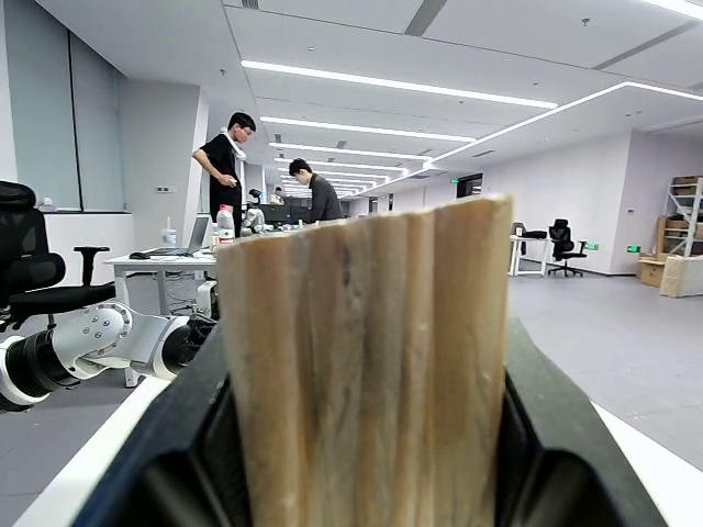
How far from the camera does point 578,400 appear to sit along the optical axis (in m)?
0.056

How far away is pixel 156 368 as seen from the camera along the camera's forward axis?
1.010ft

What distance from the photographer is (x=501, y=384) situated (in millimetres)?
61

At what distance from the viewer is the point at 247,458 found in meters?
0.062

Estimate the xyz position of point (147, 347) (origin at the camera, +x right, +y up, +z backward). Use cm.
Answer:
(-20.1, -6.2, -30.6)

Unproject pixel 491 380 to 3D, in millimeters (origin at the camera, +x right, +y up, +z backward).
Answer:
(23, -18, -61)

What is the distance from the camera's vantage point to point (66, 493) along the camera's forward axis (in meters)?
0.325

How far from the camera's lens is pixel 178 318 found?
324 millimetres

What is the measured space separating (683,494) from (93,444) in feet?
2.187

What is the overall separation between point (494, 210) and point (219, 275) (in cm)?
5.0

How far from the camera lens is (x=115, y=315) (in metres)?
0.310

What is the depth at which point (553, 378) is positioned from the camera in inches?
2.37

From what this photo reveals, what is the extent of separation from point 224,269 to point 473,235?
1.72 inches

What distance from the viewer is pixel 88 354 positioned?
1.015ft

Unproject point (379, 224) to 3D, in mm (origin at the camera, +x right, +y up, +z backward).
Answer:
(2, 10, -58)
